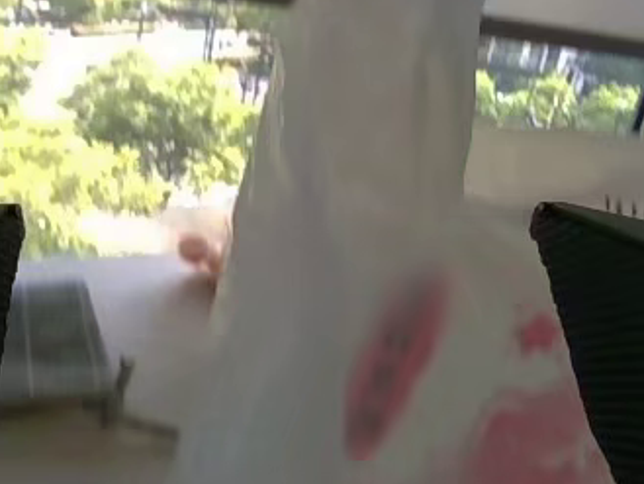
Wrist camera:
1. is the camera less than 6 cm away from point (592,306)
a: No b: Yes
a
2. From the camera, how far is point (67,406)?
a: 82.0 cm b: 43.8 cm c: 23.4 cm d: 12.5 cm
b
3. Verify: point (588,351) has smaller depth from the camera than point (44,338).
a: No b: Yes
b
4. How far does point (147,434) lie from the point of view of this shot?
a: 69.8 cm b: 27.7 cm c: 43.9 cm d: 110.9 cm
c
5. Distance, point (592,306) to point (44,338)?
a: 45.0 cm b: 77.4 cm
a
